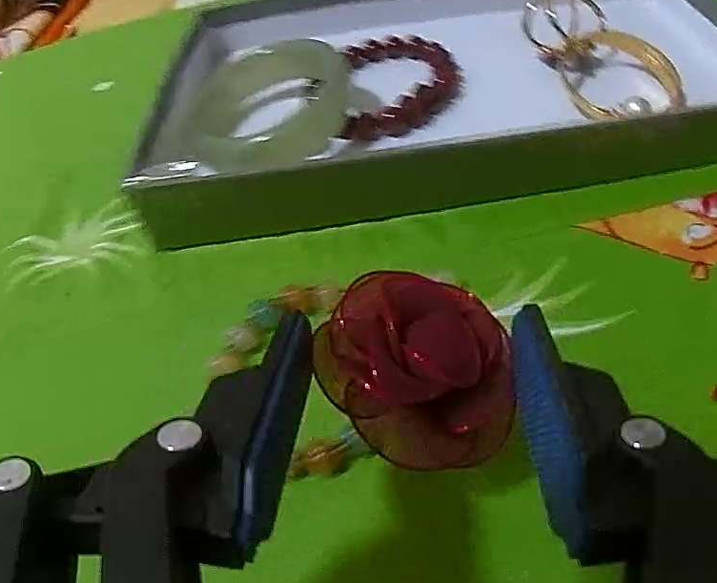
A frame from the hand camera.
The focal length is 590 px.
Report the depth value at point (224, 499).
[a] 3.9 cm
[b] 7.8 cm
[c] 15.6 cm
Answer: [b]
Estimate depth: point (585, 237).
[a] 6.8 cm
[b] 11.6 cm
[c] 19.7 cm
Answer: [c]
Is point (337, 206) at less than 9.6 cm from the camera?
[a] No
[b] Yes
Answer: [a]
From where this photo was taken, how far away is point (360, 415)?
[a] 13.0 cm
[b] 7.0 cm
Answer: [a]
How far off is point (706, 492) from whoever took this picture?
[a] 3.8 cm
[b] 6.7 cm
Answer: [b]
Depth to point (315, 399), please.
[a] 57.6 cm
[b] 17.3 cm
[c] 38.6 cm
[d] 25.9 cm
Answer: [b]
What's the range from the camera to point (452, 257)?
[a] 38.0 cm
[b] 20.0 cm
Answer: [b]
